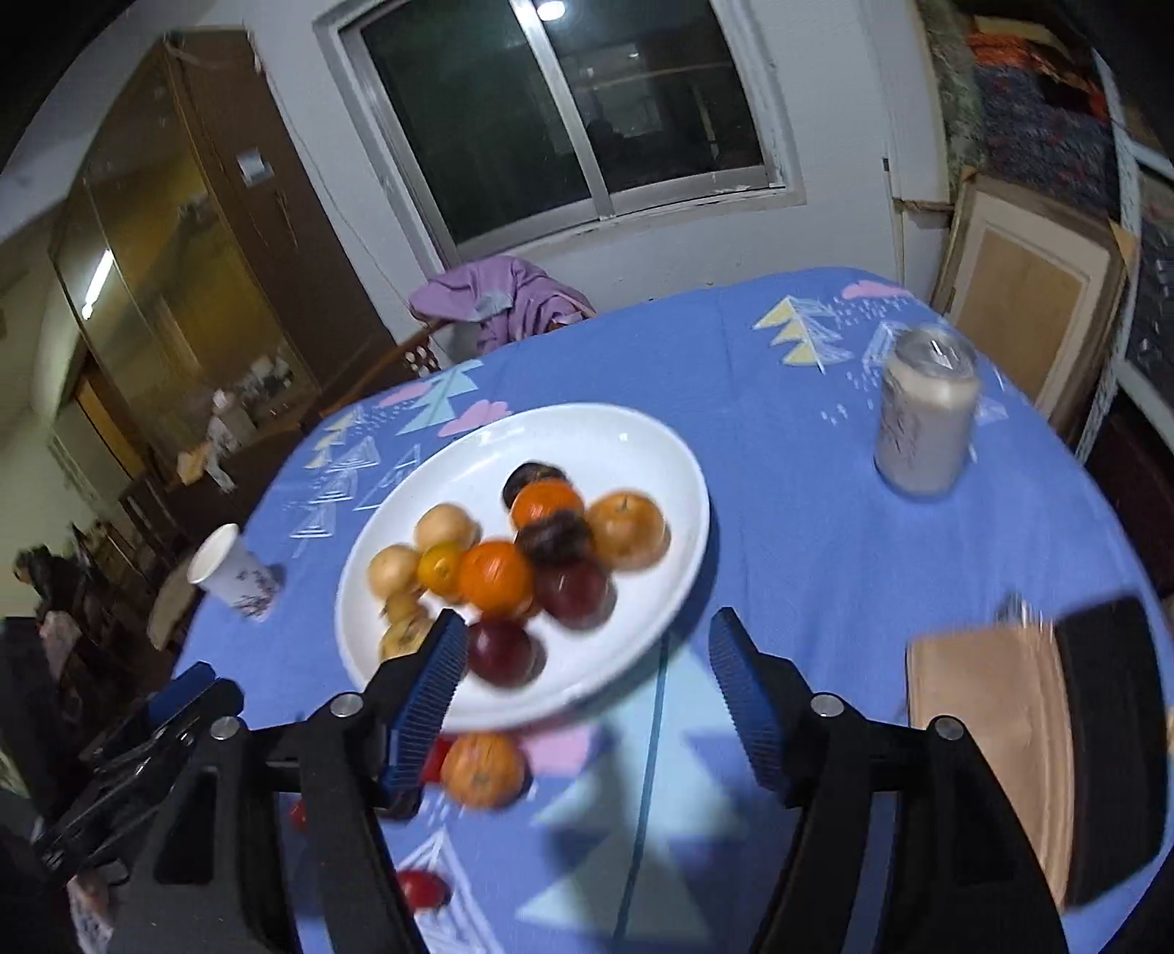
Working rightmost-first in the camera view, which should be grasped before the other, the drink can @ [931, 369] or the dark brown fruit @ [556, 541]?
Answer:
the drink can
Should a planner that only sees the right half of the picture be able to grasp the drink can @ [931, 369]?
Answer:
yes
